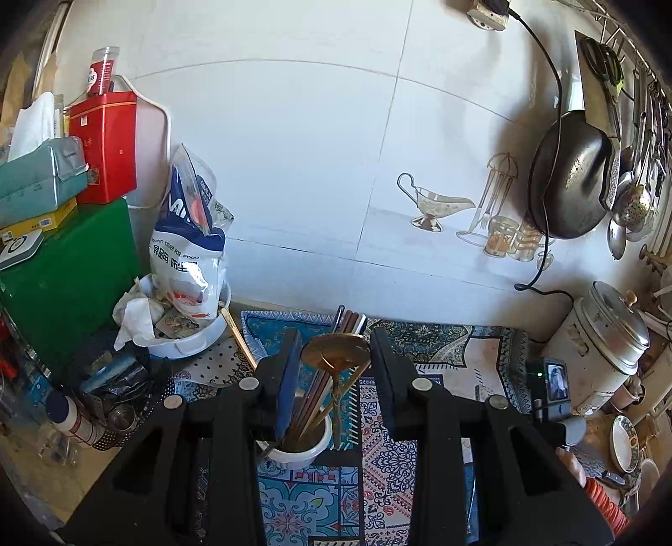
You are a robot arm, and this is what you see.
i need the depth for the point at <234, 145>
32.9 cm
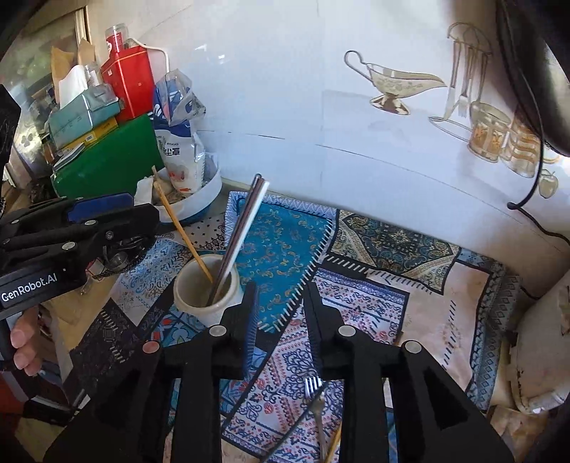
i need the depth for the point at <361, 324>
30.0 cm
